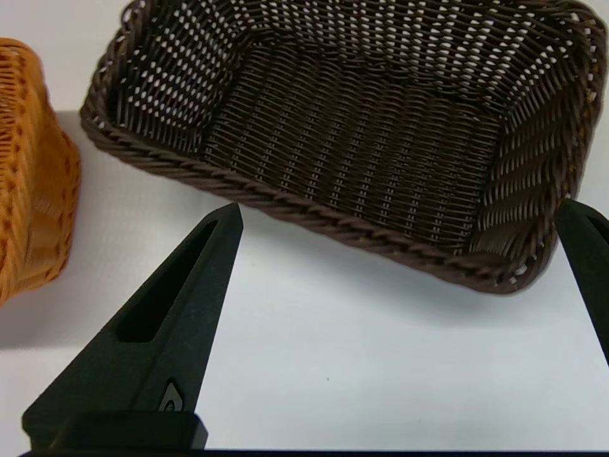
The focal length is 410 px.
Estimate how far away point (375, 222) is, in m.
0.329
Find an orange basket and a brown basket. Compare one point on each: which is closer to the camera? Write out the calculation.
Orange basket: at (17, 162), depth: about 26.8 cm
Brown basket: at (386, 119), depth: about 34.8 cm
Depths: 26.8 < 34.8
Answer: orange basket
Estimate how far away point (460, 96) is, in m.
0.345
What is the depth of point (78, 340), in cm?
32.3
